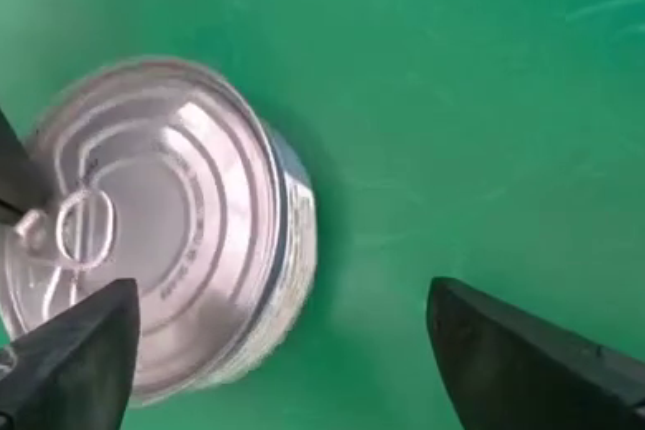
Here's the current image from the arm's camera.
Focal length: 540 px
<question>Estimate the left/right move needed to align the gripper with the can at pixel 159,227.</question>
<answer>left 32 mm</answer>
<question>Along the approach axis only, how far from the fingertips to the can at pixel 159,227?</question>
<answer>31 mm</answer>
